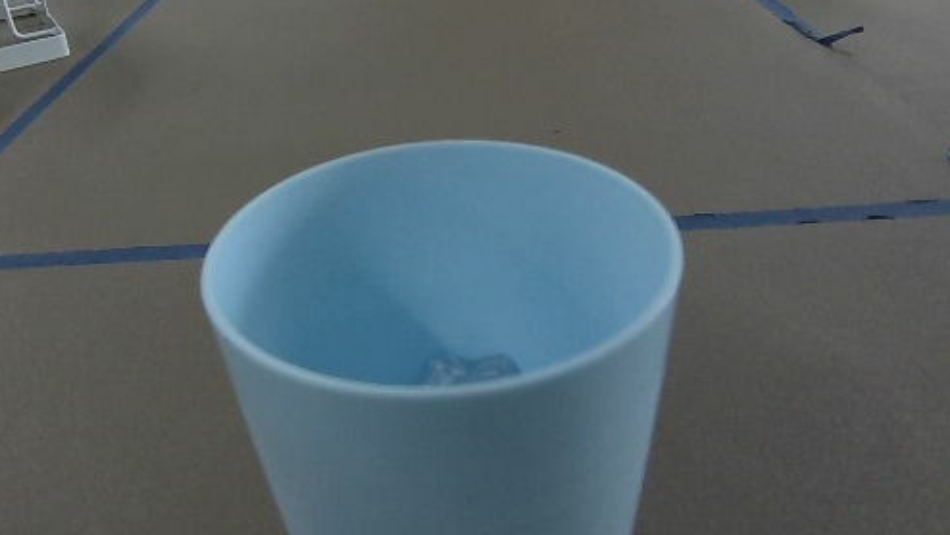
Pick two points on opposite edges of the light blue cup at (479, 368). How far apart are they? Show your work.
Actual size ≈ 6.3 cm
Opposite edges: (229, 368), (664, 368)
Apparent size = 664 − 229 = 435 px
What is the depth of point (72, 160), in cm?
40.1
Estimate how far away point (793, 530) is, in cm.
19.0
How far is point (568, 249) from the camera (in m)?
0.170
